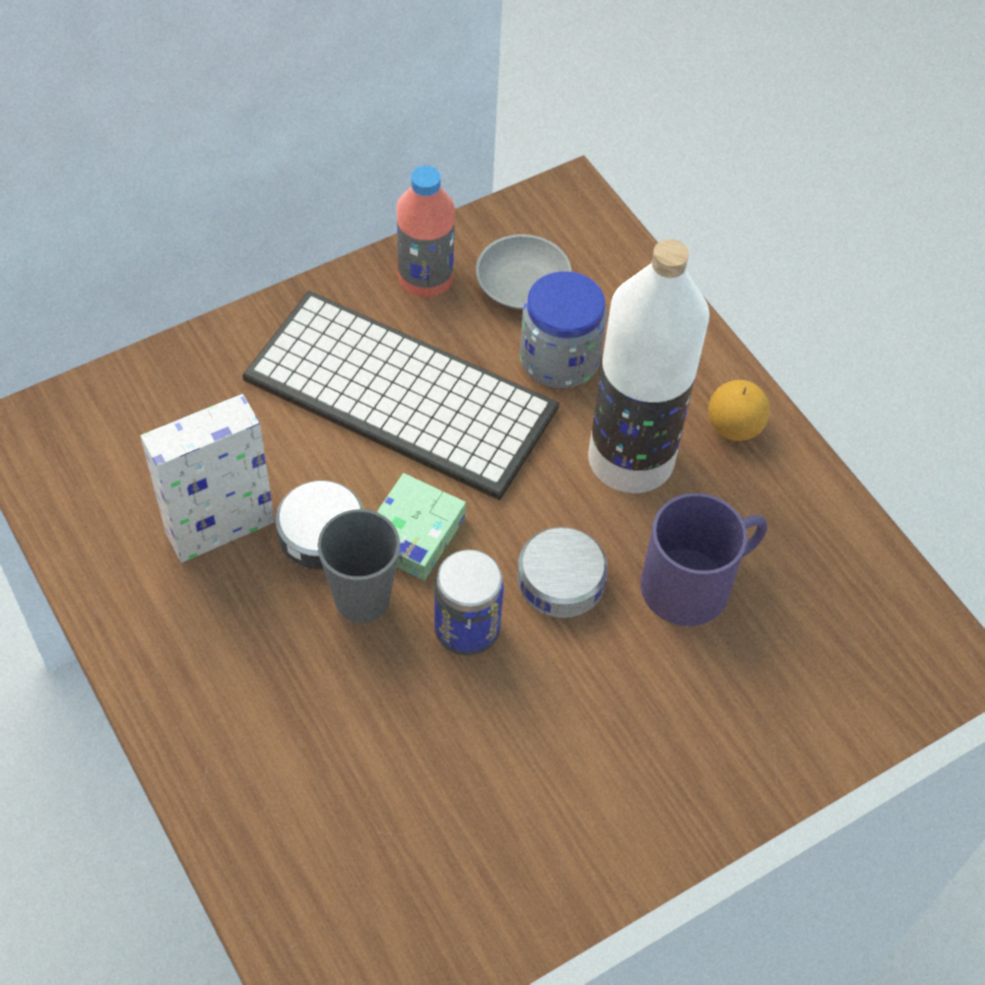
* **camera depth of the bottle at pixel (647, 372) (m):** 1.4
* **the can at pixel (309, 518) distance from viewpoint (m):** 1.5
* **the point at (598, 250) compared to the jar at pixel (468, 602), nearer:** jar at pixel (468, 602)
